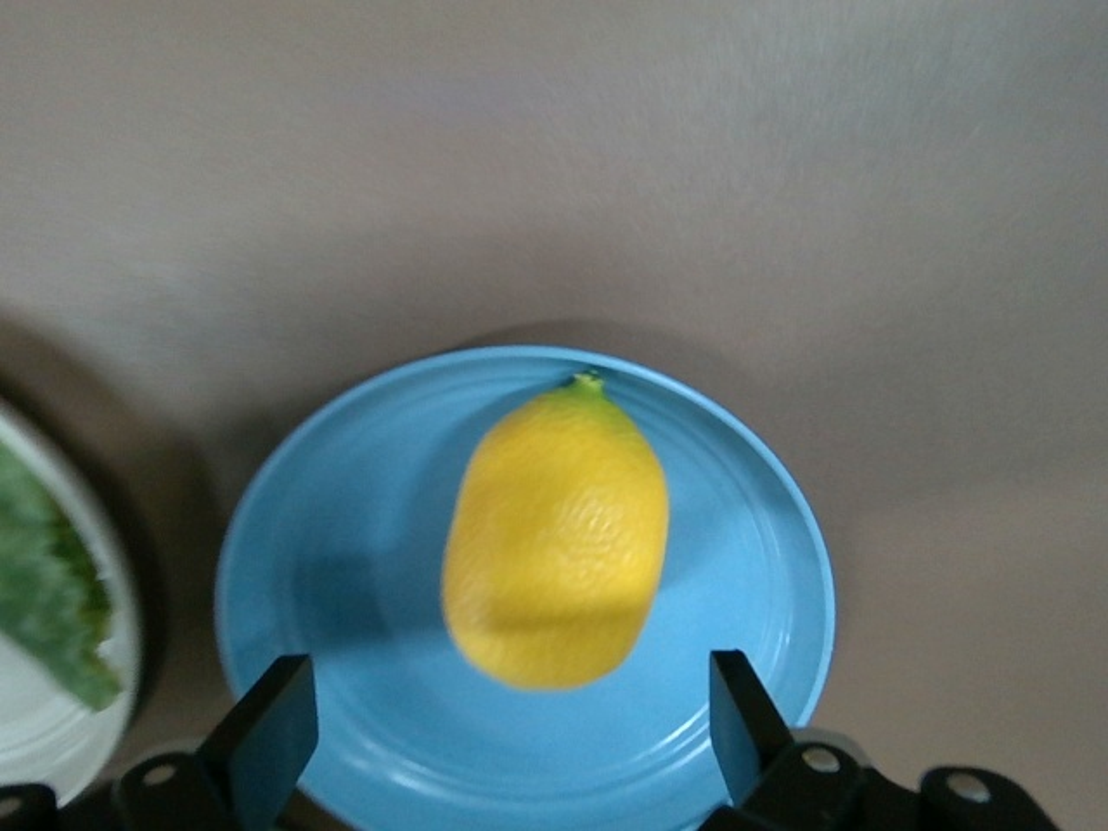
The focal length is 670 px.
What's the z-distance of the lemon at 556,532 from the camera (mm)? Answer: Looks like 165 mm.
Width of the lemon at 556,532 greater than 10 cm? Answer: No
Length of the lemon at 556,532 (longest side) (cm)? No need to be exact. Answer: Roughly 9 cm at its longest.
